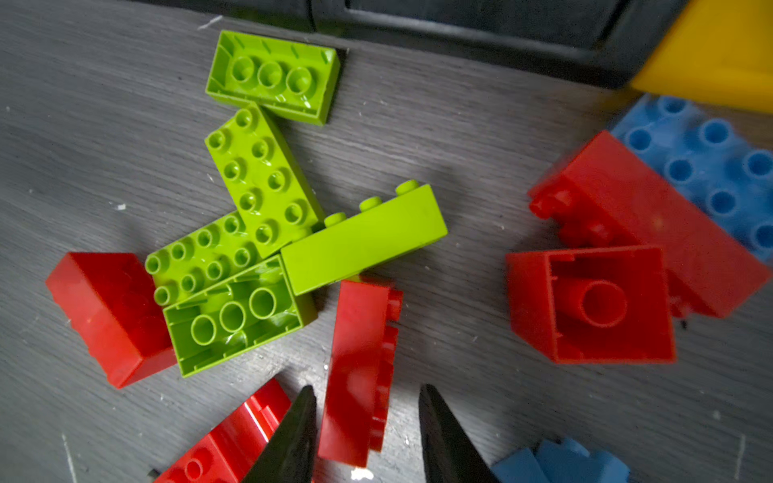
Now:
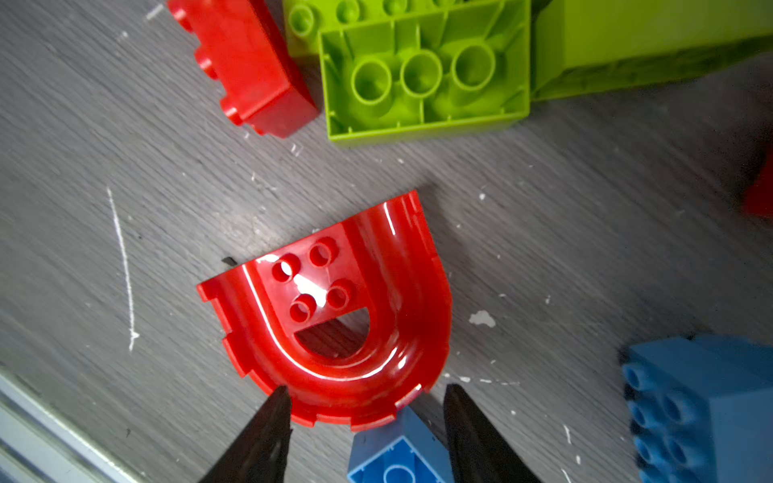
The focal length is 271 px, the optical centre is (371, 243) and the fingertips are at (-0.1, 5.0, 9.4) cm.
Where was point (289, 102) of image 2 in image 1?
[145, 367]
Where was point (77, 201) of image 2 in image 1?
[41, 451]
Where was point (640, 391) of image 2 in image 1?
out of view
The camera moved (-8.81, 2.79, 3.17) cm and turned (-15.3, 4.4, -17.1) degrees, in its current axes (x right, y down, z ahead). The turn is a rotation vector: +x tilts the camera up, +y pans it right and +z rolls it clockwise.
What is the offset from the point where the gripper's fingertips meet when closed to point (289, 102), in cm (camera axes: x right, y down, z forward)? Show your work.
Same point in image 1: (145, 367)
Lens distortion: small
Corrected for the turn = (145, 367) rotated by (15.3, -4.4, 17.1) degrees = (104, 220)
Disparity in x = 104 - 289 = -185 px
Pixels from centre = 104 - 371 = -267 px
Depth = (focal length * move right - pixels from centre * move ahead) / disparity = (271 * (-8.81) - (-267) * 3.17) / (-185) = (-2387.51 - (-846.39)) / (-185) = -1541.12 / (-185) = 8.3 cm
Right of the camera ~ -2.5 cm
Down from the camera ~ -4.1 cm
Offset = (right, down, depth) - fingertips = (-2.5, -4.1, 8.3) - (-0.1, 5.0, 9.4) = (-2.4, -9.1, -1.1) cm
Between the fingers? no
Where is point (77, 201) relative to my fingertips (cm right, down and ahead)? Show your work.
Same point in image 1: (41, 451)
Lens distortion: small
Corrected for the turn = (41, 451) rotated by (15.3, -4.4, 17.1) degrees = (-10, 268)
Disparity in x = -10 - 77 = -87 px
Pixels from centre = -10 - 371 = -381 px
Depth = (focal length * move right - pixels from centre * move ahead) / disparity = (271 * (-8.81) - (-381) * 3.17) / (-87) = (-2387.51 - (-1207.77)) / (-87) = -1179.74 / (-87) = 13.6 cm
Right of the camera = (x - centre x) * depth / focal length = (77 - 371) * 13.6 / 271 = -14.8 cm
Down from the camera = (y - centre y) * depth / focal length = (201 - 243) * 13.6 / 271 = -2.1 cm
Offset = (right, down, depth) - fingertips = (-14.8, -2.1, 13.6) - (-0.1, 5.0, 9.4) = (-14.7, -7.1, 4.2) cm
Between the fingers? no
